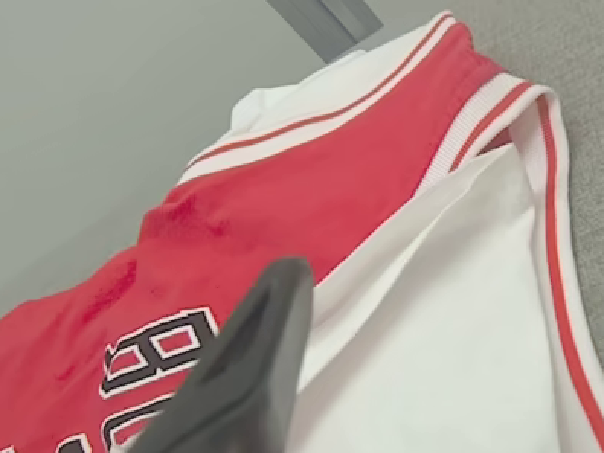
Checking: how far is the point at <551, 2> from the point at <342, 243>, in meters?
About 0.146 m
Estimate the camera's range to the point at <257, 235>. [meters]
About 0.288 m
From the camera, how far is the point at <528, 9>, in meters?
About 0.314 m
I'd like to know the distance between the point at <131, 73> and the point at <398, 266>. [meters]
About 0.652 m
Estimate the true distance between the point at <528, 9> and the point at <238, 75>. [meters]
About 0.502 m
